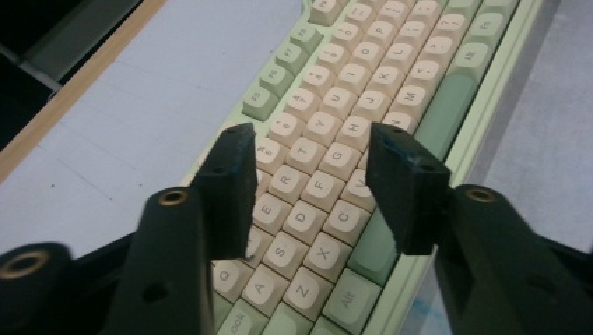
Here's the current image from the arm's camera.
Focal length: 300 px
Judging by the image, how wide do you think the letter key located at <329, 189> is, in mm? A rough figure will do. Just the number.
16
the depth at the letter key located at <329, 189>, in mm? A rough figure will do. Just the number.
152
